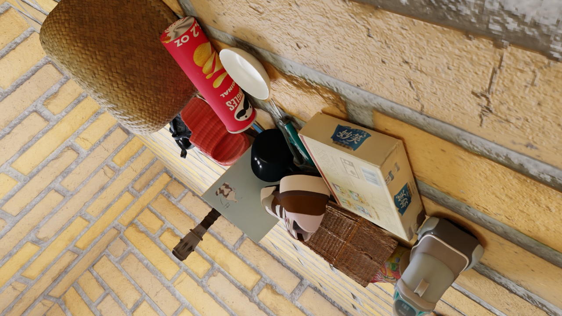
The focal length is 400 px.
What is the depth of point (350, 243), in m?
0.799
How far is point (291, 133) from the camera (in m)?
0.728
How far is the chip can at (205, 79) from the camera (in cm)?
72.9
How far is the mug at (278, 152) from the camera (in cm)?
81.1
